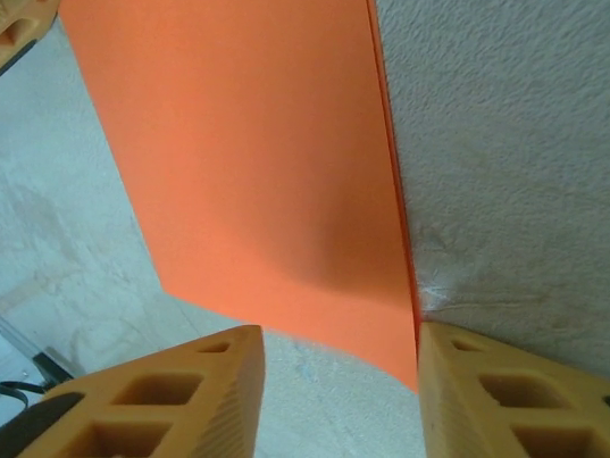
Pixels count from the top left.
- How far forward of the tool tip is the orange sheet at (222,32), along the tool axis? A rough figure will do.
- Along the gripper's pointing direction, the orange sheet lies ahead of the fingertips by 0.02 m.
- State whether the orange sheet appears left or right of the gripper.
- In the photo, the orange sheet is found to the left of the gripper.
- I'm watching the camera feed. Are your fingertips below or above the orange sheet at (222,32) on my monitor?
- The fingertips appear below the orange sheet at (222,32) in the photo.
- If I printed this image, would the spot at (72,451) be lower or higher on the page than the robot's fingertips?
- The spot at (72,451) is lower in the image.
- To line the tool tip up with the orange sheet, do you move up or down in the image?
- For the fingers to point right at the orange sheet, the wrist-cam view says move up.
